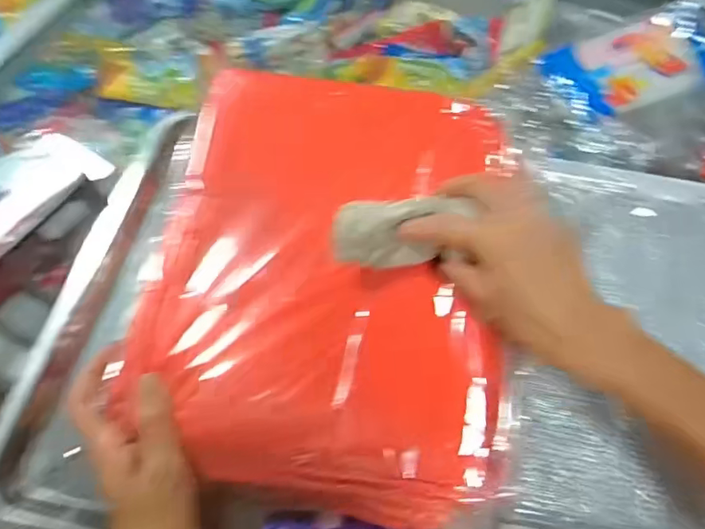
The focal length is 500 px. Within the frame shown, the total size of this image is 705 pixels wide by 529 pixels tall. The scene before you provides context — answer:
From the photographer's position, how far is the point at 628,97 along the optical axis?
21.06 inches

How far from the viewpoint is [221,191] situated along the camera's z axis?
38.8cm

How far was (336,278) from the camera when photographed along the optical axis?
37.6 centimetres

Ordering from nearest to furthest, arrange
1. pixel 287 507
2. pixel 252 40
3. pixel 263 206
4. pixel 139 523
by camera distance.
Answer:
pixel 139 523, pixel 287 507, pixel 263 206, pixel 252 40

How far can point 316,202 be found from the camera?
396mm

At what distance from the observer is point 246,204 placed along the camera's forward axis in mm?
389

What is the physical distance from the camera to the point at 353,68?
0.663 m

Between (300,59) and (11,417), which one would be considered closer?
(11,417)

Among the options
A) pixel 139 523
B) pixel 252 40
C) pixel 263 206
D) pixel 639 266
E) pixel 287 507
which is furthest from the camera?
pixel 252 40

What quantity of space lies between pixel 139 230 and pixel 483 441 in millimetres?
339

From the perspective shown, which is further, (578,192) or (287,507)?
(578,192)

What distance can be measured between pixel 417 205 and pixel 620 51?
0.368 metres

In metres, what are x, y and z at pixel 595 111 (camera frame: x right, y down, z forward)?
(0.244, -0.153, 0.494)

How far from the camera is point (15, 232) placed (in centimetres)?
42.9

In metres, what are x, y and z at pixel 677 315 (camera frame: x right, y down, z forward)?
(0.278, 0.044, 0.420)

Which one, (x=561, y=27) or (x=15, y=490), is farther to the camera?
(x=561, y=27)

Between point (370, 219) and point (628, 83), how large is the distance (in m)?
0.371

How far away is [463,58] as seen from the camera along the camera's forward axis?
69.7 centimetres

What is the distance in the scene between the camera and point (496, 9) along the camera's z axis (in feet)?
2.272

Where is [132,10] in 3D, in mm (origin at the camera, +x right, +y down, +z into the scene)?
(-288, -333, 671)

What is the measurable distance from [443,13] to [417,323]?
1.746 ft

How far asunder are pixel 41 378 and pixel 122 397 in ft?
0.380

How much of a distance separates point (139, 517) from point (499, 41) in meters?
0.680
